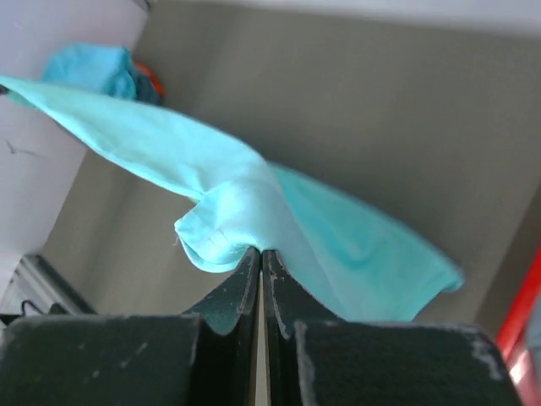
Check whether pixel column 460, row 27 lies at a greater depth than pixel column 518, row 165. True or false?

true

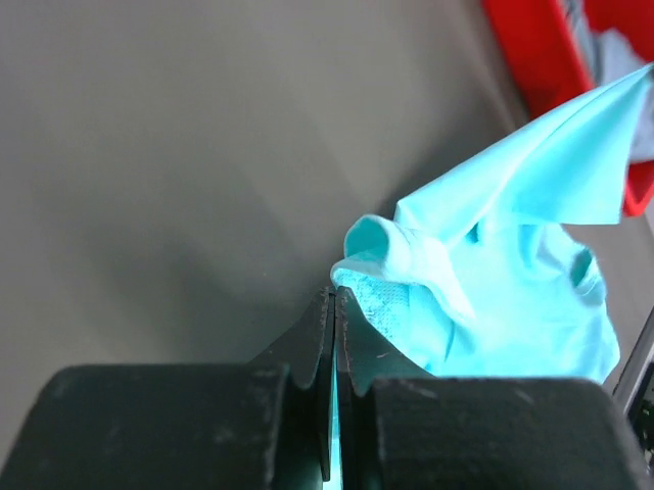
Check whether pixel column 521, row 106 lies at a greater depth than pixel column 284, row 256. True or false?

true

